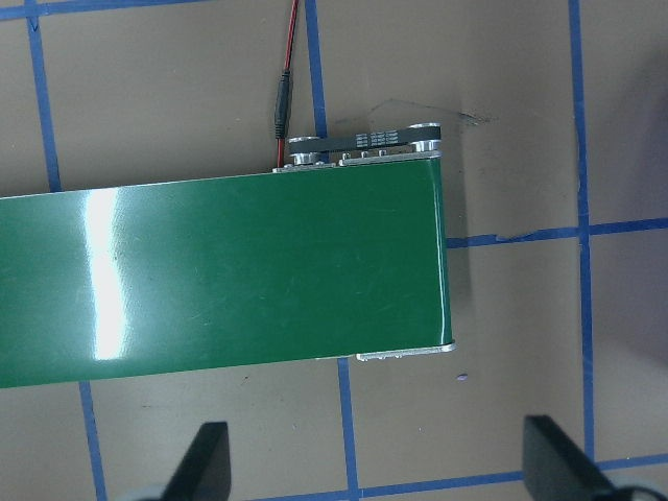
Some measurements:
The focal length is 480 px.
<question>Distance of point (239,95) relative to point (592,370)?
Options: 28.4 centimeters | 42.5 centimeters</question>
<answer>42.5 centimeters</answer>
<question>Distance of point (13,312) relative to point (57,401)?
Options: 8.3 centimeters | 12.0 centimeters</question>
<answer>12.0 centimeters</answer>
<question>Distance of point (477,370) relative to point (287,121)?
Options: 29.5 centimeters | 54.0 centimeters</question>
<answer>29.5 centimeters</answer>
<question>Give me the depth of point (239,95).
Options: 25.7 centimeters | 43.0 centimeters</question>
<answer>43.0 centimeters</answer>
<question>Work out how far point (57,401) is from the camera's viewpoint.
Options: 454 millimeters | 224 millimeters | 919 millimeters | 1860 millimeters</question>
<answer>454 millimeters</answer>
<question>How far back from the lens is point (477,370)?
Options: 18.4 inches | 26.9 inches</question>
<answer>18.4 inches</answer>
